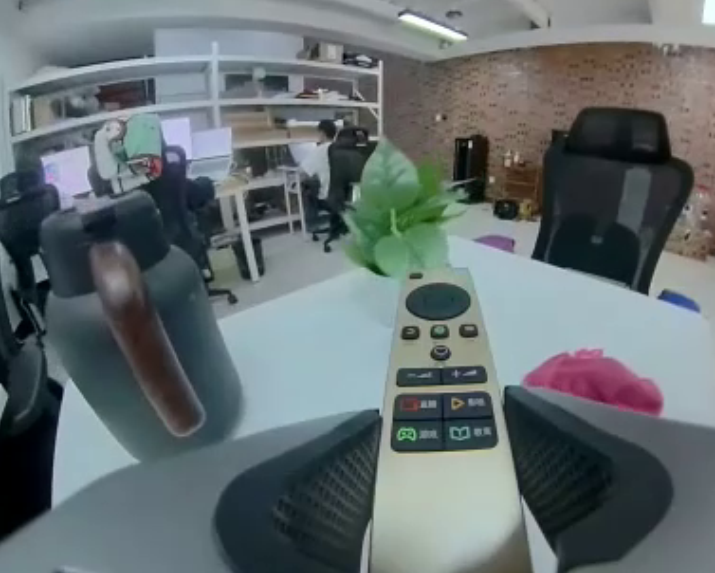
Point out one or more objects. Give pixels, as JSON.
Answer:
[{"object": "remote", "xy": [437, 342]}]

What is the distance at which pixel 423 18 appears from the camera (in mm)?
2497

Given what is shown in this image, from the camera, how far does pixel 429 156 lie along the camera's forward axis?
489.5cm

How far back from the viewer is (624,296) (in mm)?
365

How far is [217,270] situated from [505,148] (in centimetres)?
415.3

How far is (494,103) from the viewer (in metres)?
3.56

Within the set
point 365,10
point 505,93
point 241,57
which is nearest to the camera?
point 241,57

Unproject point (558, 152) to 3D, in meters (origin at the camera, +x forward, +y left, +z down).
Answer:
(0.785, -0.704, -0.485)

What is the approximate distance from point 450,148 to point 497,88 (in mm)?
1335

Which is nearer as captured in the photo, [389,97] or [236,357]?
[236,357]

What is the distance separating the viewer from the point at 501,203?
3479 millimetres

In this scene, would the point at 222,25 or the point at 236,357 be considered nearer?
the point at 236,357

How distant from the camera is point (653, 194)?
544 mm

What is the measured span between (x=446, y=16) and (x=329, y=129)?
8.261 feet

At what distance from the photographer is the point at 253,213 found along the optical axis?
350.8cm

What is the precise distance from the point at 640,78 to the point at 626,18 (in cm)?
91.8

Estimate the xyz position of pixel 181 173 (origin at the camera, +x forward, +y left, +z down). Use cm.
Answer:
(140.7, 95.4, -55.5)

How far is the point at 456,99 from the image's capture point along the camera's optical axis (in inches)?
160.06
